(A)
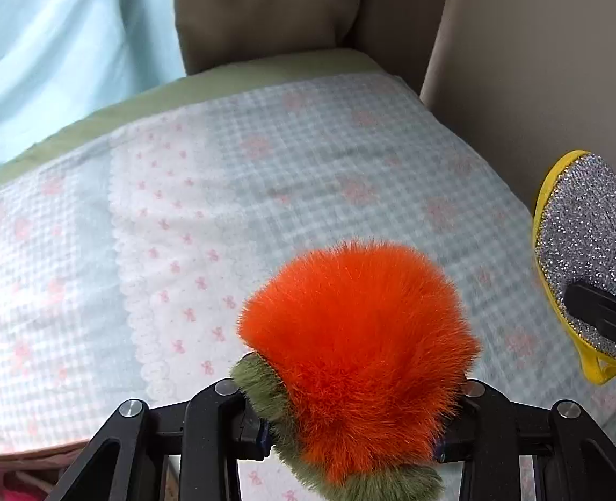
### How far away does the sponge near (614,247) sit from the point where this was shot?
Approx. 9.6 cm

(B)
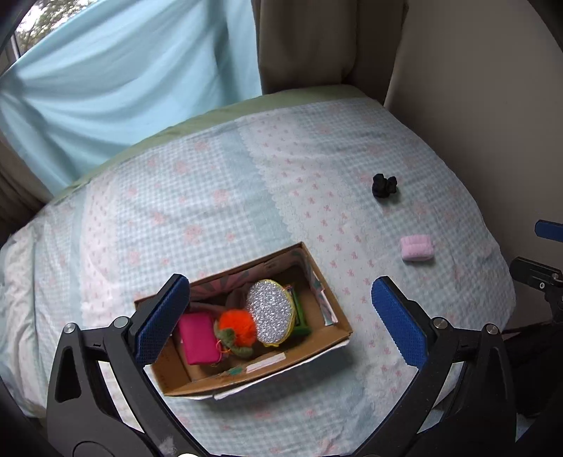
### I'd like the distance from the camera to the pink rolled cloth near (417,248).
Approx. 38.5 cm

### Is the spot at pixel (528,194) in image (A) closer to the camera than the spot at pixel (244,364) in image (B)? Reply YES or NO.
NO

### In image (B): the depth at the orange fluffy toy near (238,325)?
Approx. 30.9 cm

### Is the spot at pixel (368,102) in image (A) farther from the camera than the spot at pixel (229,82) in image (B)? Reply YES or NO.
NO

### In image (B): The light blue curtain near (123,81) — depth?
Approx. 55.1 cm

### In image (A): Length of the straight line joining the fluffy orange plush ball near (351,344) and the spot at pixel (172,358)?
Approx. 30.3 cm

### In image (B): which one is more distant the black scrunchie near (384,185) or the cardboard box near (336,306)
The black scrunchie

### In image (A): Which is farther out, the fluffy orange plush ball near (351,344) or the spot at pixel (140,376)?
The spot at pixel (140,376)

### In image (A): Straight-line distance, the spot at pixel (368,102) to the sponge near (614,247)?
Approx. 47.8 cm

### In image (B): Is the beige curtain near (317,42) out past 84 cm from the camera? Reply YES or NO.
NO

